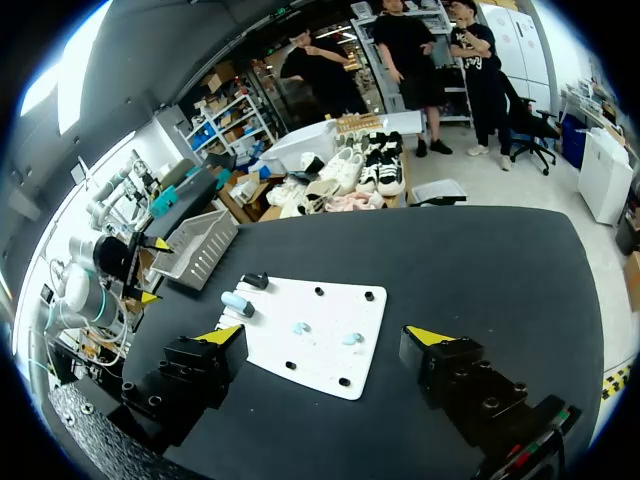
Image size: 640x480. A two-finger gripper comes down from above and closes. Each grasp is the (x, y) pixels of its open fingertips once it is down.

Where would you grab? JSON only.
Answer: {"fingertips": [[235, 318], [247, 296]]}

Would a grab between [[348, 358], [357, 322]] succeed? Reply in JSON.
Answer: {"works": true}

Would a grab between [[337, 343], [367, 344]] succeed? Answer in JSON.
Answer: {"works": true}

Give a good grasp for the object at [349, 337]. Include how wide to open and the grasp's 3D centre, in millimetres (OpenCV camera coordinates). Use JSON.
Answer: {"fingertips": [[351, 354], [353, 326]], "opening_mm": 38, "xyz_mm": [36, 114, 251]}

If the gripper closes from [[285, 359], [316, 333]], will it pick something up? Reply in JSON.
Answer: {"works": false, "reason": "slips"}

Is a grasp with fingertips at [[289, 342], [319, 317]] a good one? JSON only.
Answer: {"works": true}

